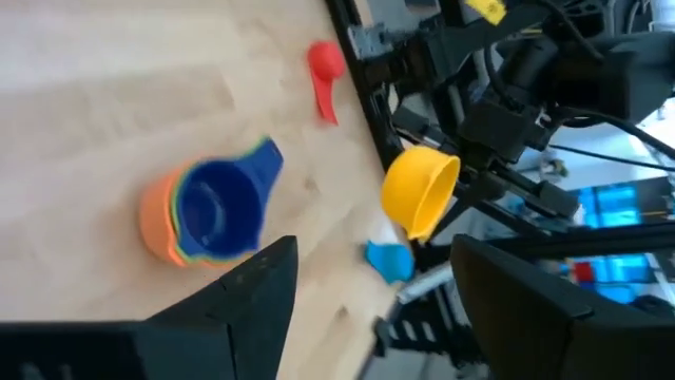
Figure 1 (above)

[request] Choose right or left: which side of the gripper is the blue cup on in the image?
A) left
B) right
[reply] A) left
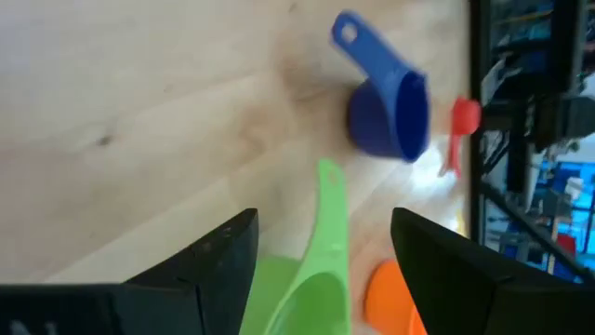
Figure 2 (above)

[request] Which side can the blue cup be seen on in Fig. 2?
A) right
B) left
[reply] A) right
